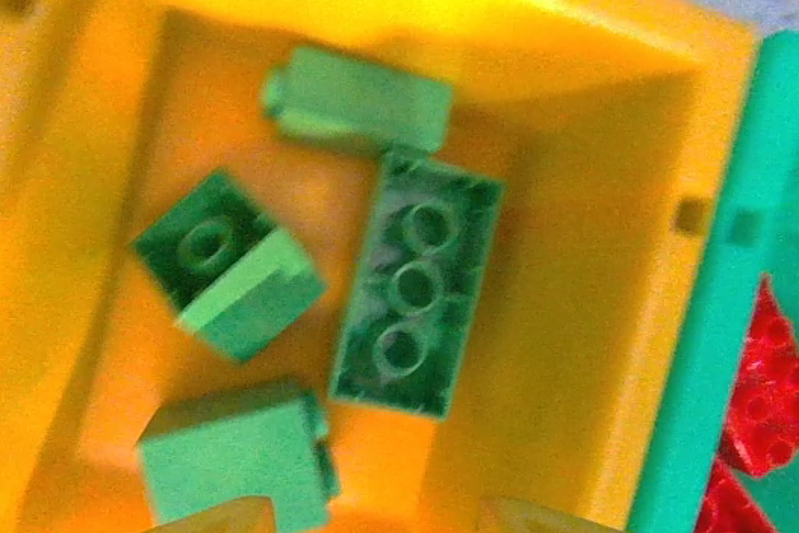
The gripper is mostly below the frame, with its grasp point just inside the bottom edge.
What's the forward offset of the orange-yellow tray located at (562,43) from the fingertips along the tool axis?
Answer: About 5.0cm, forward only.
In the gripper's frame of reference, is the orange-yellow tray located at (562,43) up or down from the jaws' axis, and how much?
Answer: It's 6.8cm up in the gripper's frame.
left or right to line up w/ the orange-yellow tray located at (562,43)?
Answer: Right, no doubt.
